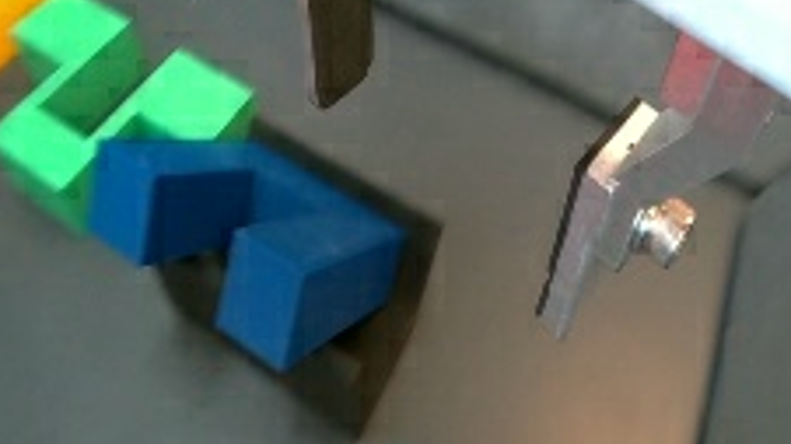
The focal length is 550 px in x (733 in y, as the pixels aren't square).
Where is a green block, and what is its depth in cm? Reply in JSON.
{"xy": [85, 61], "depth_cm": 33.3}
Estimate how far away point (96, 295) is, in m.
0.295
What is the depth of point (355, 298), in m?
0.246
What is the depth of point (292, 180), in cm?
27.4
